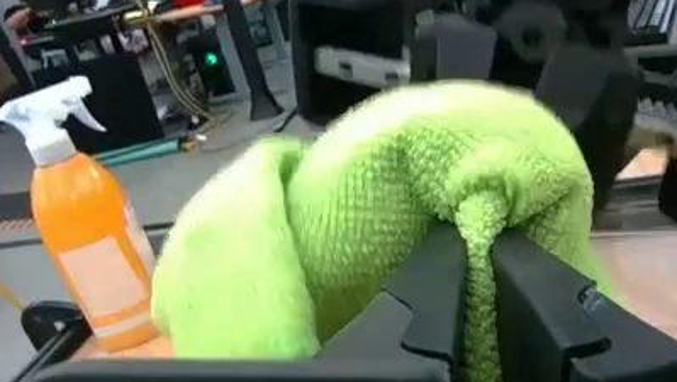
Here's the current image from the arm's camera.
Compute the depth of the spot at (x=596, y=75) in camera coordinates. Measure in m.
Around 0.164 meters
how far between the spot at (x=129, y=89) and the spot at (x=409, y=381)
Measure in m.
Around 4.531 meters
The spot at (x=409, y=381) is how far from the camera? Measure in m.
Around 0.035 meters
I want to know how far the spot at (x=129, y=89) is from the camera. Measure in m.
Around 4.242 meters
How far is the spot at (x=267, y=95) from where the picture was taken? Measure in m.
Around 4.346 meters
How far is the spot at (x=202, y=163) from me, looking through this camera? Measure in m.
Around 3.819 meters
